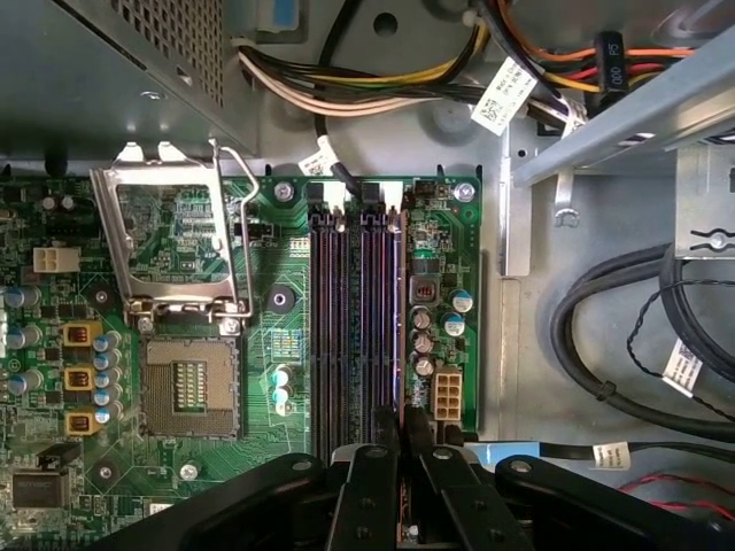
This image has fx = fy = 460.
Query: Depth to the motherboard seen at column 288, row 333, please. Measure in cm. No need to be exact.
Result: 19 centimetres
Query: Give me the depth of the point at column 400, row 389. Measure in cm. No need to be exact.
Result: 17 centimetres
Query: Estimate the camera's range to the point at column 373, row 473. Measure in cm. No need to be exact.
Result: 11 centimetres
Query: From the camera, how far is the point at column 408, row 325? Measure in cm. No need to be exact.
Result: 18 centimetres
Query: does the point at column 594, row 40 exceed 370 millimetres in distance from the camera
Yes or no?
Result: No
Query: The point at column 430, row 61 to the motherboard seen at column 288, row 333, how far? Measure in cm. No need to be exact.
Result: 13 centimetres
